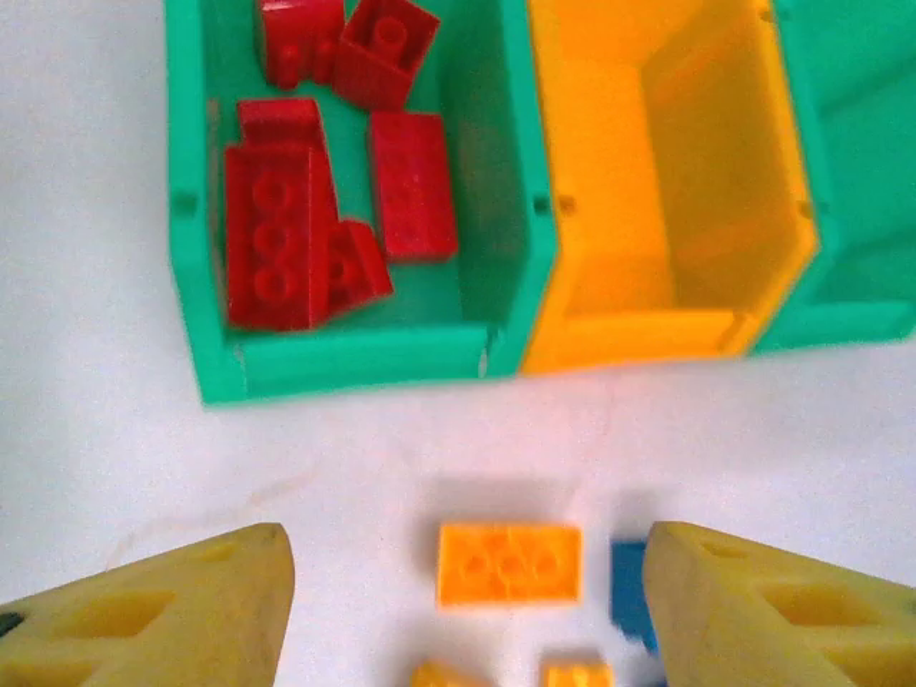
When passing the yellow lego located at (x=491, y=564) over to the small red lego located at (x=296, y=29), does the object travel leftward in the photo?
A) no
B) yes
-> B) yes
Which direction, right or left, is a sideways-moving arm going if it passes over the small red lego located at (x=296, y=29) before the yellow lego located at (x=491, y=564)?
A) left
B) right
-> B) right
